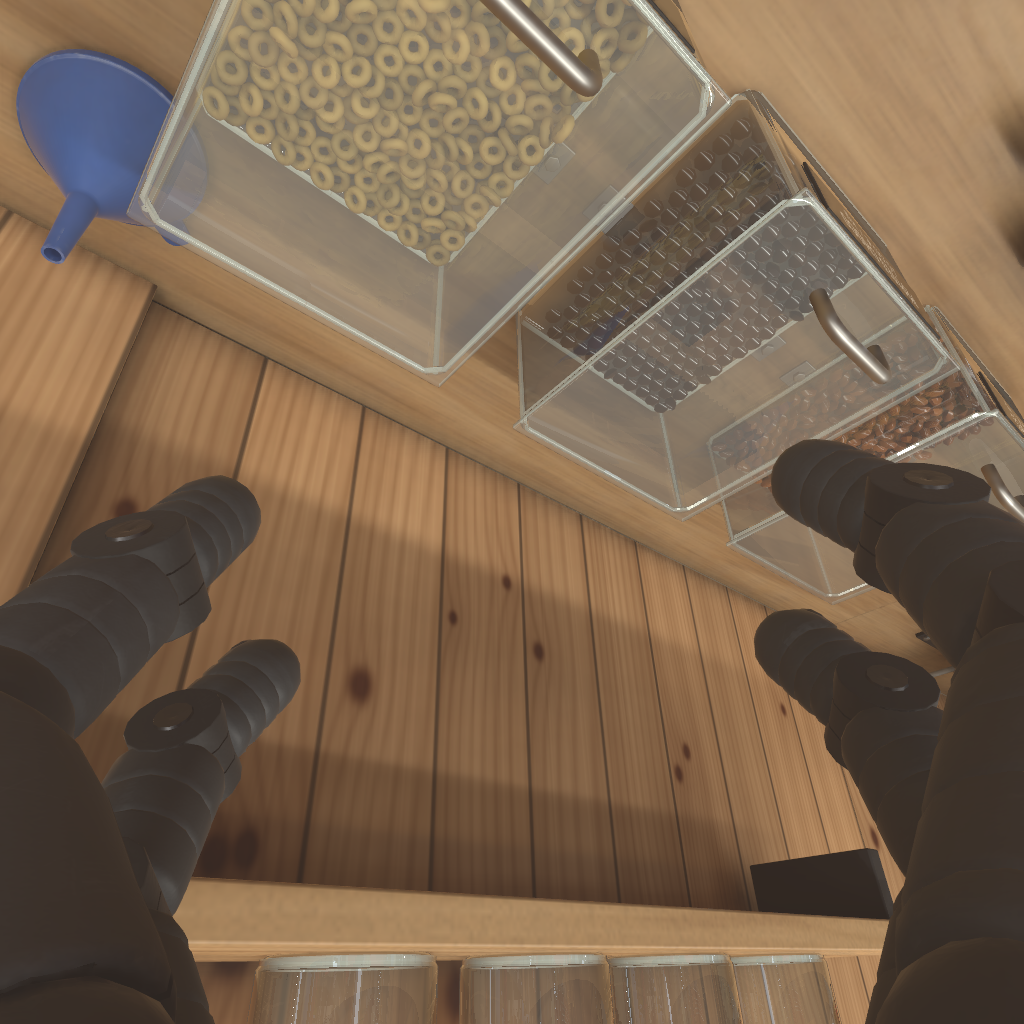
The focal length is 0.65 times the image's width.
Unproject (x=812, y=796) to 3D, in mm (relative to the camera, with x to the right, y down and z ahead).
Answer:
(396, 375, 895)

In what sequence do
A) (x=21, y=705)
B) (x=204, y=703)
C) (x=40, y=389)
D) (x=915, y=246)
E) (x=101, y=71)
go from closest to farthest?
(x=21, y=705) < (x=204, y=703) < (x=101, y=71) < (x=40, y=389) < (x=915, y=246)

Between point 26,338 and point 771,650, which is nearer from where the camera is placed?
point 771,650

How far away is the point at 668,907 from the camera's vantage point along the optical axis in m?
0.406

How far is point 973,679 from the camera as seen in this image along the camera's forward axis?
66 mm

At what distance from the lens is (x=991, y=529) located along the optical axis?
85mm

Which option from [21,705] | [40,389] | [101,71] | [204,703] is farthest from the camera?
[40,389]

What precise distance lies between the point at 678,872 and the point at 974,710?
704 mm

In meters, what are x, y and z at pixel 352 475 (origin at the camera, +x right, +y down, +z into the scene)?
(-0.147, -0.034, 0.624)

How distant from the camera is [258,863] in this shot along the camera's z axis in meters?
0.426

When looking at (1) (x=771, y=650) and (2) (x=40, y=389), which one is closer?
(1) (x=771, y=650)

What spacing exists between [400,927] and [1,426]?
0.382m

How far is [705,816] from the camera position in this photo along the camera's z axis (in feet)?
2.404

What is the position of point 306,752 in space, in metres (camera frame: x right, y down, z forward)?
(-0.145, 0.169, 0.478)

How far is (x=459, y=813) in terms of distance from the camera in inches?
21.12

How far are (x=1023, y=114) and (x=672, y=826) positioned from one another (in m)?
0.660

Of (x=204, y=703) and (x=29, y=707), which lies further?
(x=204, y=703)

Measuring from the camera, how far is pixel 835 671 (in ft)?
0.395

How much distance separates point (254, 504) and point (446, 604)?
1.670ft

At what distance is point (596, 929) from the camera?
0.364 metres

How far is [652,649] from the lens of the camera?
0.809m

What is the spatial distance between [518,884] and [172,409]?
1.527 ft

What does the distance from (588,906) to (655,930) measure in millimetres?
55
